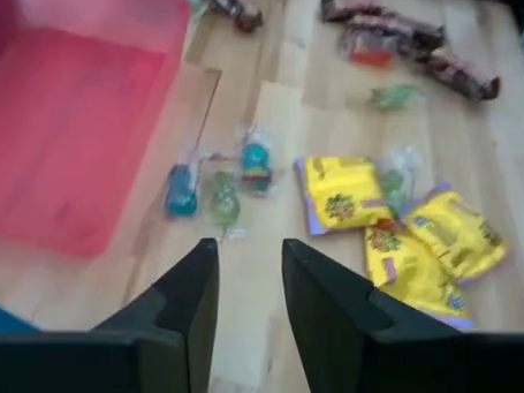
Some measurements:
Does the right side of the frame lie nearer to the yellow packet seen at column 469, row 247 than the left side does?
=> yes
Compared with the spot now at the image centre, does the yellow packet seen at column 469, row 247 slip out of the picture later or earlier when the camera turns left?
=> earlier
